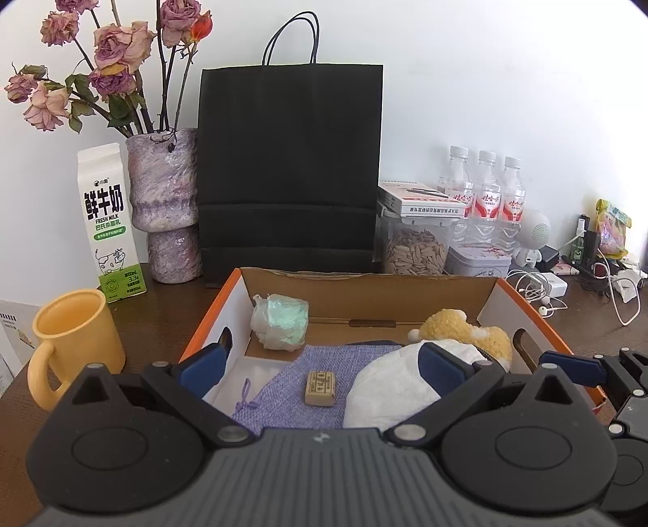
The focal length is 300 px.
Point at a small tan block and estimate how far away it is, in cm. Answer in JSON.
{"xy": [320, 388], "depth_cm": 21.7}
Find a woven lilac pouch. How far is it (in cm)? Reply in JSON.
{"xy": [292, 385], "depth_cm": 21.9}
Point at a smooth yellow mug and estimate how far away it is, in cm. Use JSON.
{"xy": [73, 337], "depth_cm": 20.4}
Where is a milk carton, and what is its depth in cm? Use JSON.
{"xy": [109, 223], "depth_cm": 35.2}
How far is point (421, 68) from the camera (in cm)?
42.3
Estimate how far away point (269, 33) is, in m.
0.39
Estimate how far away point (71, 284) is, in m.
0.56
